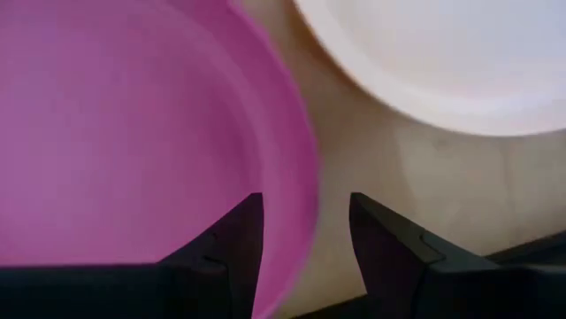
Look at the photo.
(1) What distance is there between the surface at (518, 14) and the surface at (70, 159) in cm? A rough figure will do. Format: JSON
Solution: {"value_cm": 19}
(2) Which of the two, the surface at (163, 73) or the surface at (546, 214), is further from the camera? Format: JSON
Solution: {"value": "surface at (546, 214)"}
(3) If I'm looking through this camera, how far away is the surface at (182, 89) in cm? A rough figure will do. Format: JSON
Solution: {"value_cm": 12}
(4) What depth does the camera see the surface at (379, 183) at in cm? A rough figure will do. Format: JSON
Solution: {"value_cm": 14}
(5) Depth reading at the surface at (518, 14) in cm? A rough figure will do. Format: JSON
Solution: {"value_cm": 11}
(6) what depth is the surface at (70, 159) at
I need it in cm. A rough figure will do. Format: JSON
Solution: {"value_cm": 13}
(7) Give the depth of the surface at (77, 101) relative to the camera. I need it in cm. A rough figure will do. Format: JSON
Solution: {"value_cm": 12}
